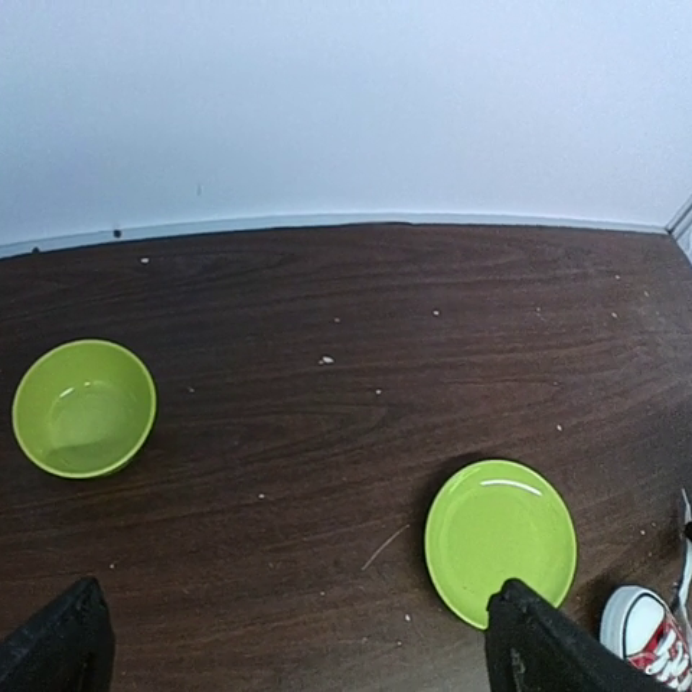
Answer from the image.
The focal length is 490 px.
(1) If we only count the gripper's forward direction, how far is the flat green plate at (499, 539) from the fingertips?
A) 39 centimetres
B) 22 centimetres
C) 12 centimetres
Solution: B) 22 centimetres
(2) If we only count the gripper's forward direction, how far is the green bowl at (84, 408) from the fingertips?
A) 39 centimetres
B) 12 centimetres
C) 26 centimetres
D) 18 centimetres
Solution: C) 26 centimetres
(3) How far to the side of the end effector does the flat green plate lie?
A) right 17 centimetres
B) left 17 centimetres
Solution: A) right 17 centimetres
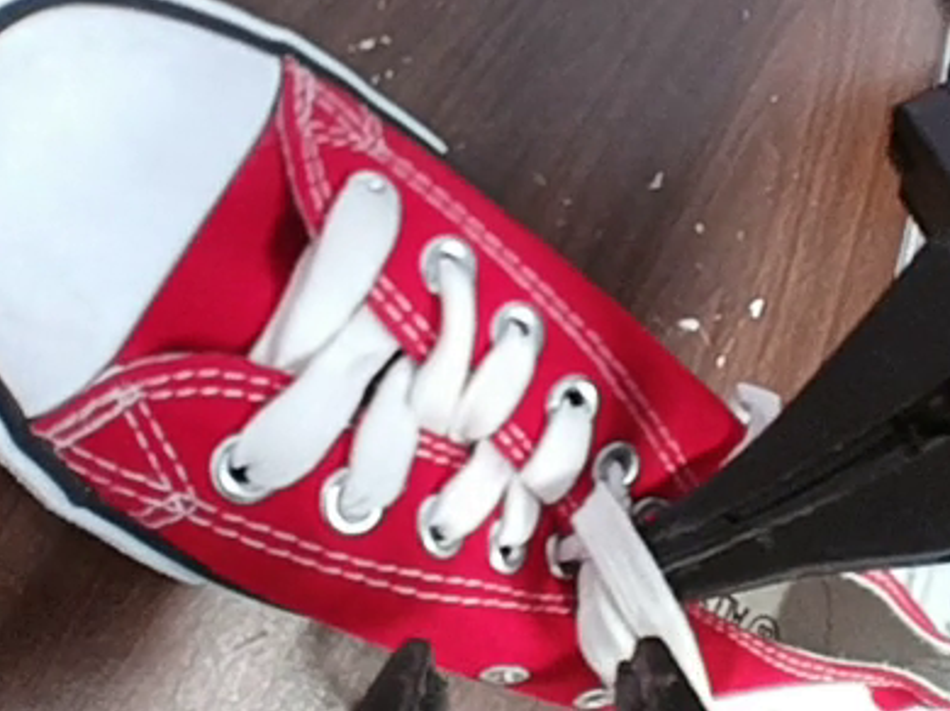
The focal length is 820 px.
(4) If we only count the gripper's forward direction, how far is the shoe at (215, 298) from the fingertips?
A) 8 centimetres
B) 3 centimetres
C) 13 centimetres
D) 5 centimetres
Solution: B) 3 centimetres
(5) How far to the side of the end effector does the shoe at (215, 298) lie?
A) left 4 centimetres
B) right 4 centimetres
Solution: A) left 4 centimetres
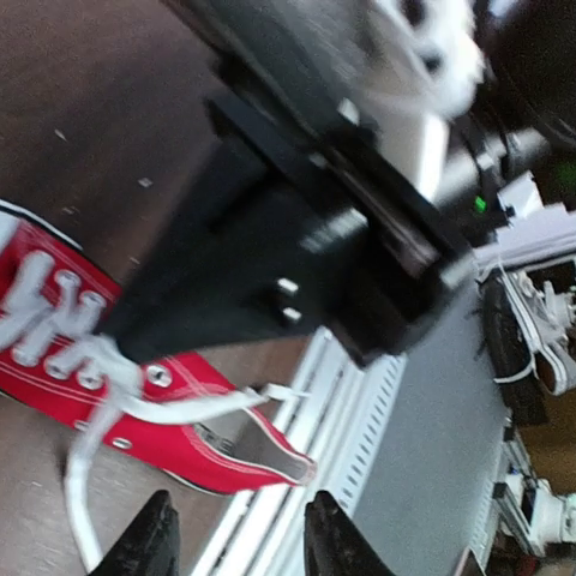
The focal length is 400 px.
(6) If we only count the gripper's forward direction, how far is the sneaker at (71, 348) from the fingertips?
A) 2 centimetres
B) 17 centimetres
C) 9 centimetres
D) 4 centimetres
Solution: C) 9 centimetres
(7) How far to the side of the end effector does the sneaker at (71, 348) lie?
A) left 8 centimetres
B) right 8 centimetres
Solution: A) left 8 centimetres
